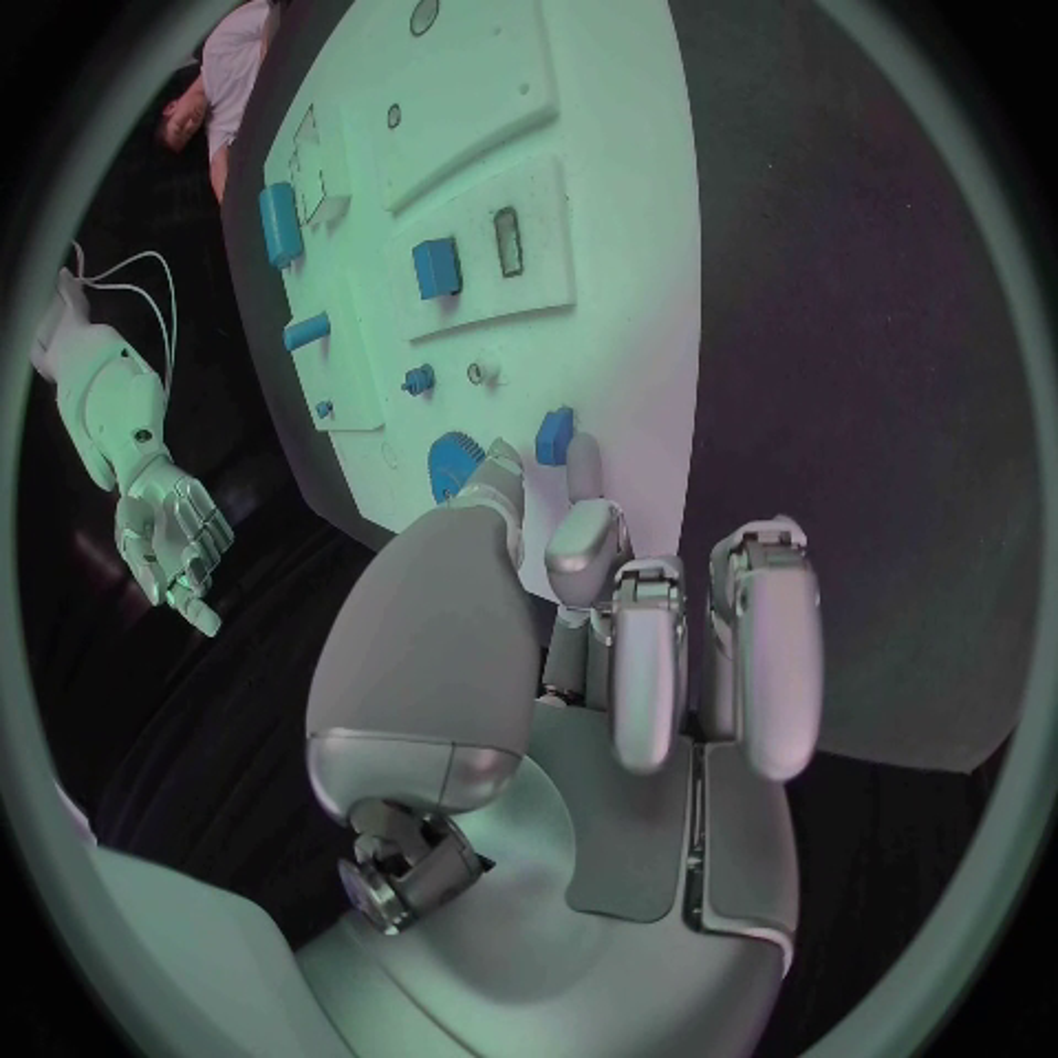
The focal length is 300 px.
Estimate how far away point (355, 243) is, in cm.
15.3
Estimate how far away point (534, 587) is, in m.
0.232
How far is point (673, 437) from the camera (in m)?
0.128
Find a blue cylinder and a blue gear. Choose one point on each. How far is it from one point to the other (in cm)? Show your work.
Blue cylinder: pixel (314, 329), depth ≈ 18.4 cm
Blue gear: pixel (452, 457), depth ≈ 19.4 cm
Difference across the image ≈ 15.5 cm
Depth difference = 19.4 − 18.4 = 1.0 cm
Total distance = √(difference across the image² + depth difference²) = √(15.5² + 1.0²) = 15.5 cm
